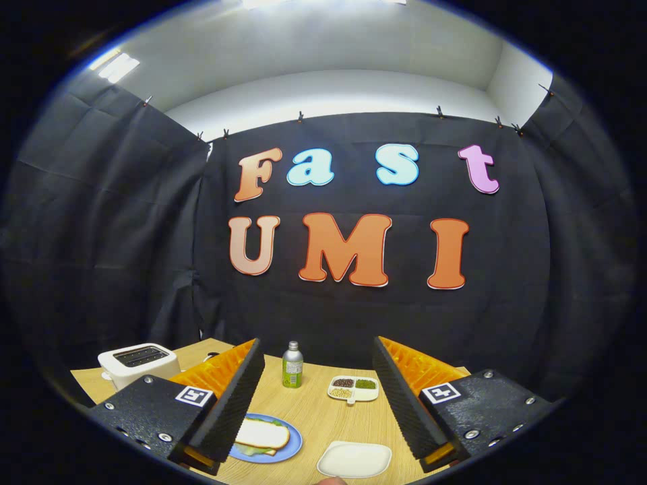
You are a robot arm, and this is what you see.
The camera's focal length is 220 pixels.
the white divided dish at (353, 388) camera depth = 53.4 cm
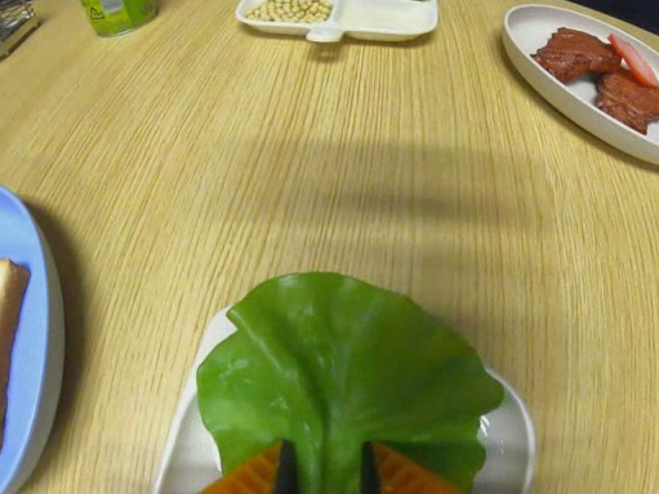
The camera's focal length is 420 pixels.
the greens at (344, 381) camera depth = 14.0 cm
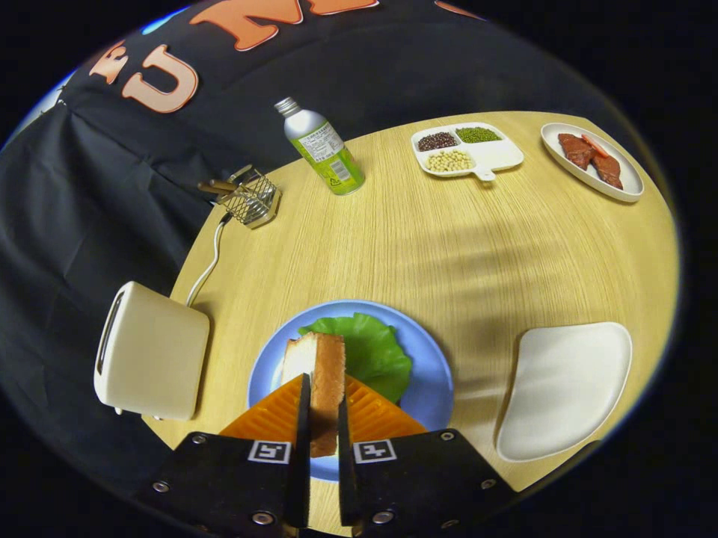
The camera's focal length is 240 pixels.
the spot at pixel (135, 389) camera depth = 17.1 cm
